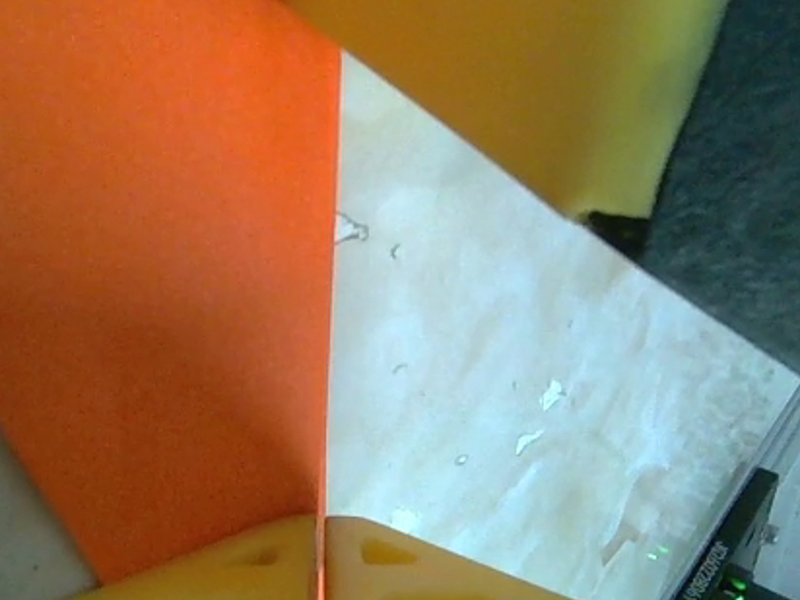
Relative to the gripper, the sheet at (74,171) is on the left.
